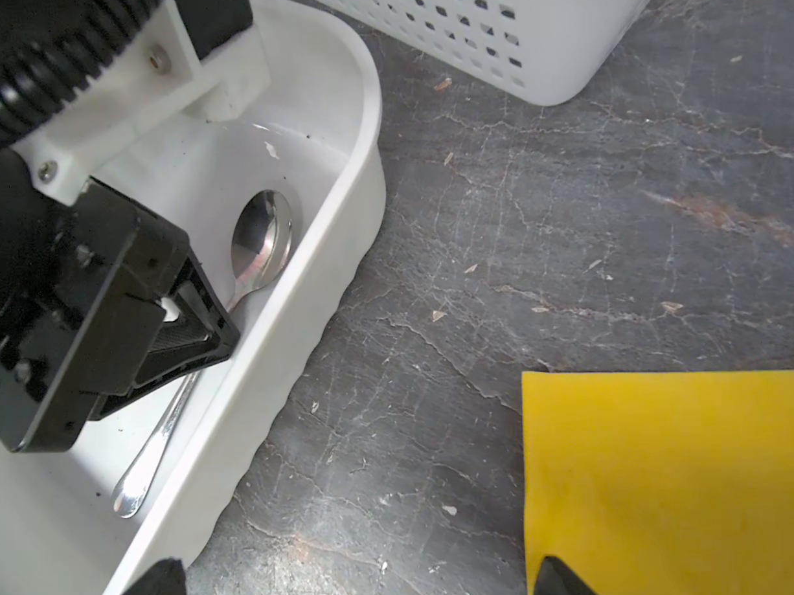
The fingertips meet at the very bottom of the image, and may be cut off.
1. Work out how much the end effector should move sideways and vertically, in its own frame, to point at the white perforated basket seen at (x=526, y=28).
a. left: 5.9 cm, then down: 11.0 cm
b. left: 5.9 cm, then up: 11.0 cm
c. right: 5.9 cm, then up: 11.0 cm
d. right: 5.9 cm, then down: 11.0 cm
c.
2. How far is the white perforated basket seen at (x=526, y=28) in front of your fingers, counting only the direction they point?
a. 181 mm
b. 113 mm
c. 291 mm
b.
